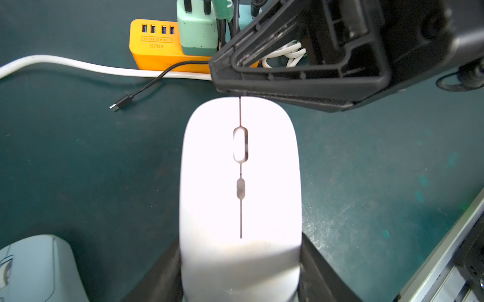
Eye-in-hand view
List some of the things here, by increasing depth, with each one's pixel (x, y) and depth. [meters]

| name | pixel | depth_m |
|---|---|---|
| mint green power adapter | [198, 33] | 0.177 |
| orange power strip | [154, 45] | 0.193 |
| black USB cable | [124, 101] | 0.194 |

